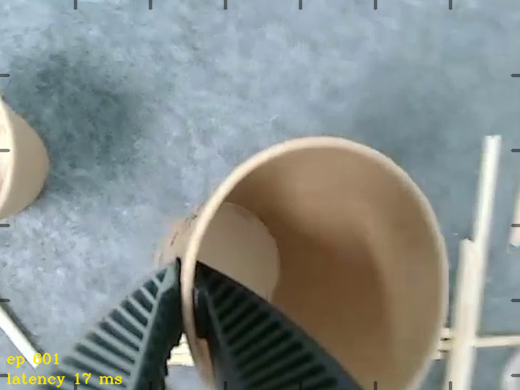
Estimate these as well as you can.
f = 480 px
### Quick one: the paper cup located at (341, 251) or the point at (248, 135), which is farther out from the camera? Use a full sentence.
Looking at the point at (248, 135) and the paper cup located at (341, 251), the one further back is the point at (248, 135).

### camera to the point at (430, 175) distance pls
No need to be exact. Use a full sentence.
Measured from the camera, the point at (430, 175) is 27 cm away.

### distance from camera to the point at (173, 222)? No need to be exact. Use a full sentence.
Looking through the camera, the point at (173, 222) is about 25 cm away.

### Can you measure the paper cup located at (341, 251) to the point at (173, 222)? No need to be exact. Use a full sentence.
Measured point to point, the paper cup located at (341, 251) and the point at (173, 222) are 10 cm apart.

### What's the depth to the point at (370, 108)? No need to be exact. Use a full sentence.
The point at (370, 108) lies at roughly 27 cm from the camera.

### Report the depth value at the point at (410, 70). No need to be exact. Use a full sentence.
The point at (410, 70) is at a depth of 27 cm.

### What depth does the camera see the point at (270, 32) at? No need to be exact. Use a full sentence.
The depth of the point at (270, 32) is 26 cm.

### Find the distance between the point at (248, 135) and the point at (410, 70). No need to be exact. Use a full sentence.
The 3D distance between the point at (248, 135) and the point at (410, 70) comes to 9 cm.

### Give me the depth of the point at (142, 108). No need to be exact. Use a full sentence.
The point at (142, 108) lies at roughly 25 cm from the camera.

